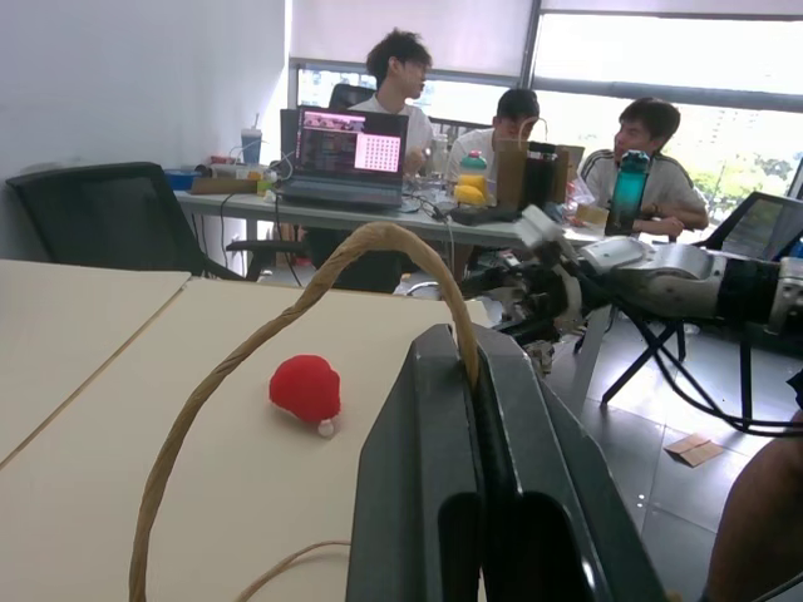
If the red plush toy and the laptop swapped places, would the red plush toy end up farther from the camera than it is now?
Yes.
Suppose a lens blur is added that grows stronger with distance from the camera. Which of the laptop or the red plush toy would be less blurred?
The red plush toy.
